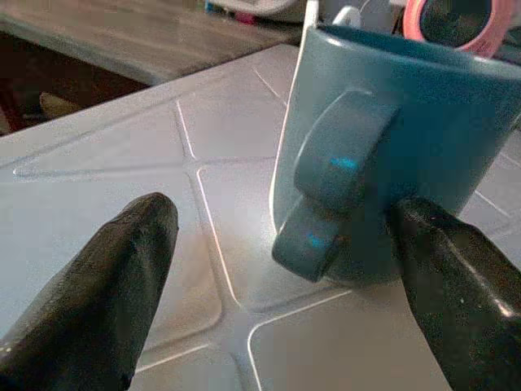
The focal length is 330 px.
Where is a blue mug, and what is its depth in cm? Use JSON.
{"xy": [395, 118], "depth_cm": 8.5}
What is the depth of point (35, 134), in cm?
18.5
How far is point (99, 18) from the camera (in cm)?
48.6
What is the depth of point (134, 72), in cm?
35.9
